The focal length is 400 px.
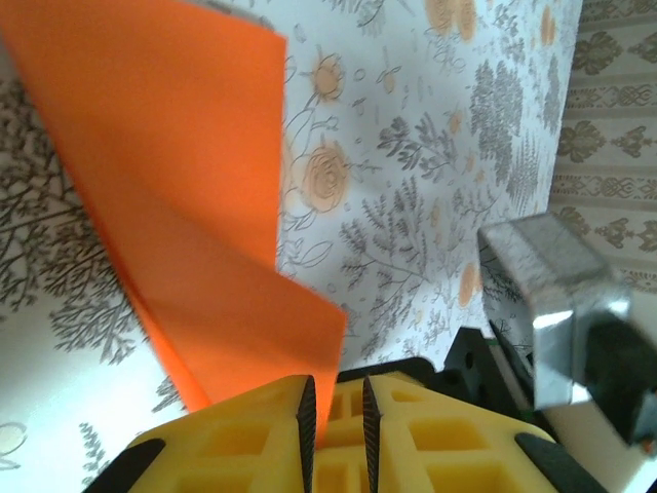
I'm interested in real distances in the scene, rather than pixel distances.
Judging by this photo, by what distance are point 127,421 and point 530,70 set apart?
456 millimetres

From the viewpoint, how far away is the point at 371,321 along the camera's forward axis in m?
0.214

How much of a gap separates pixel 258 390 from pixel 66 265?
5.4 cm

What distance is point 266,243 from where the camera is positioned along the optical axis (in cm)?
13.9

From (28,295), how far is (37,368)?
17mm

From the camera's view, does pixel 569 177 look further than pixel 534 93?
Yes

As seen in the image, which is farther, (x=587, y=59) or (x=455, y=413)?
(x=587, y=59)

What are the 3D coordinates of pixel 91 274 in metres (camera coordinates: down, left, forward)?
(0.007, 0.059, 0.097)

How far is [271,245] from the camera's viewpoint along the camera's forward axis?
0.141 metres

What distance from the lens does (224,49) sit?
11.2 cm

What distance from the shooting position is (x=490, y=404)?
138 millimetres

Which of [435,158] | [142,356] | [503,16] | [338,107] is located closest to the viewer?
[142,356]

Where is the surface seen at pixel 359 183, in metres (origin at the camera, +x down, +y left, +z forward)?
(-0.029, -0.013, 0.185)

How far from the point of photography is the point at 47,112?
0.274 ft

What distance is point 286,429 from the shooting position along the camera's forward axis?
0.067 meters

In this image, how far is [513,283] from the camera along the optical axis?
0.101 m

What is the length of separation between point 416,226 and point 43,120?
0.194 metres

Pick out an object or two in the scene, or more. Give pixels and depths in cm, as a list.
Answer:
- orange paper (196,205): 11.4 cm
